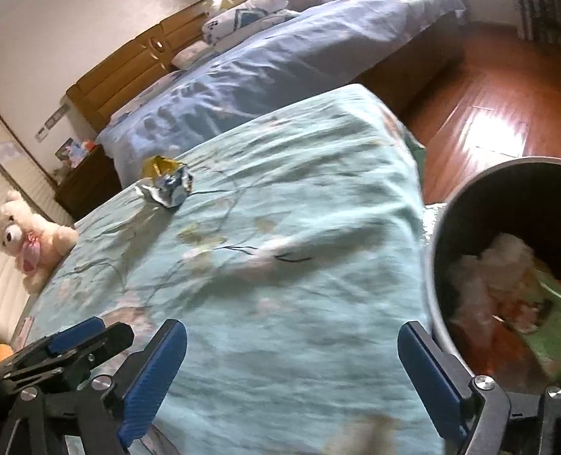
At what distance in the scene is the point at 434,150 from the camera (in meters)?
0.895

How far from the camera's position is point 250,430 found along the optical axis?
0.402 feet

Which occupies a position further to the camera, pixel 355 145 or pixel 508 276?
pixel 355 145

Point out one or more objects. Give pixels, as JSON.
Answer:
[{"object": "green carton", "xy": [559, 326]}, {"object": "plush bear", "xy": [26, 239]}]

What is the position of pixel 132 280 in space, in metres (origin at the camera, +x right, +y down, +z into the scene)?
(-0.159, 0.054, 0.280)

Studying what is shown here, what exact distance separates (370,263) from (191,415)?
0.141 m

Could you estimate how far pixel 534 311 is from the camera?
0.141 metres

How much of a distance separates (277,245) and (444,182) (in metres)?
0.786

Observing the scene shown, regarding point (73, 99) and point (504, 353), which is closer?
point (504, 353)

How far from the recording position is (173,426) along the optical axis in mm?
141

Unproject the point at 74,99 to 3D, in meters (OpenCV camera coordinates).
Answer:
(-1.733, -1.102, 1.821)

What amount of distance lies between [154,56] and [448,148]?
244.2 cm

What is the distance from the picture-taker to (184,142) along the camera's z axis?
1.891 ft

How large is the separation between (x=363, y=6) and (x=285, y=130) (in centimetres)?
86.7

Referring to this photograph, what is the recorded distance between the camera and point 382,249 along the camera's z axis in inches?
6.33

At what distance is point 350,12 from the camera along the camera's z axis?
2.501ft

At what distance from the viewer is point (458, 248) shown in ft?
0.615

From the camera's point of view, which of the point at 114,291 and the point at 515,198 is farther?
the point at 114,291
